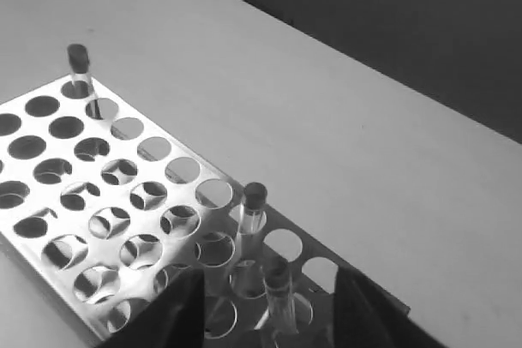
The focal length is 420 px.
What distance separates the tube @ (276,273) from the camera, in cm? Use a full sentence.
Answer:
The camera sees the tube @ (276,273) at a depth of 18.1cm.
